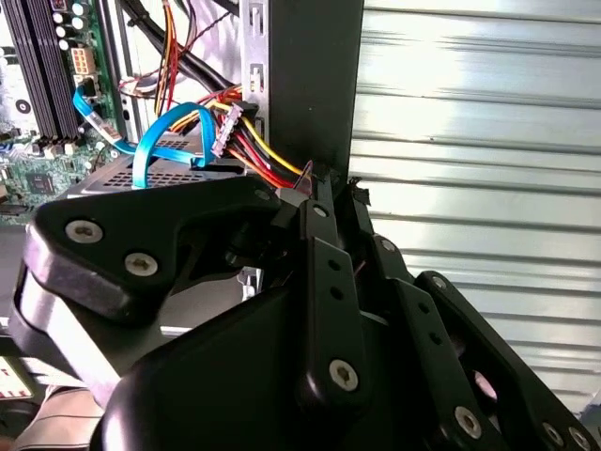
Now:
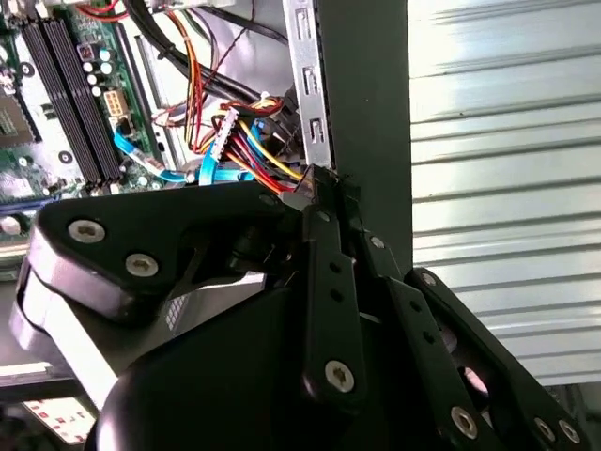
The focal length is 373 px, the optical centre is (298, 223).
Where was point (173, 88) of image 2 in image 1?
[145, 58]
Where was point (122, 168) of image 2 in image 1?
[81, 129]
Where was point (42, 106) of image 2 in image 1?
[4, 49]
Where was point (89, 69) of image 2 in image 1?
[59, 21]
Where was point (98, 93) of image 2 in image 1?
[65, 47]
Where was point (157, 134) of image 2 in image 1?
[123, 101]
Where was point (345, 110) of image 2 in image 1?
[288, 114]
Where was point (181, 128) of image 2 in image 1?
[151, 100]
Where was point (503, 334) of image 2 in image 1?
hidden
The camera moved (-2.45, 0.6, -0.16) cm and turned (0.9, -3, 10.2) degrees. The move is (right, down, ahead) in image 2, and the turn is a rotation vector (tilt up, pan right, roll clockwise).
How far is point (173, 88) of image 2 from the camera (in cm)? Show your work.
Match in image 1: (145, 58)
Lens distortion: small
Without the rotation = (145, 58) rotated by (-0.9, 3, -10.2) degrees = (143, 95)
Disparity in x = 143 - 173 = -30 px
Pixels from centre = 143 - 298 = -155 px
Depth = (focal length * move right - pixels from centre * move ahead) / disparity = (373 * (-2.45) - (-155) * (-0.16)) / (-30) = (-913.85 - 24.8) / (-30) = -938.65 / (-30) = 31.3 cm
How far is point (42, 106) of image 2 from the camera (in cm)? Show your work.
Match in image 1: (4, 49)
Lens distortion: small
Without the rotation = (4, 49) rotated by (-0.9, 3, -10.2) degrees = (12, 113)
Disparity in x = 12 - 42 = -30 px
Pixels from centre = 12 - 298 = -286 px
Depth = (focal length * move right - pixels from centre * move ahead) / disparity = (373 * (-2.45) - (-286) * (-0.16)) / (-30) = (-913.85 - 45.76) / (-30) = -959.61 / (-30) = 32.0 cm
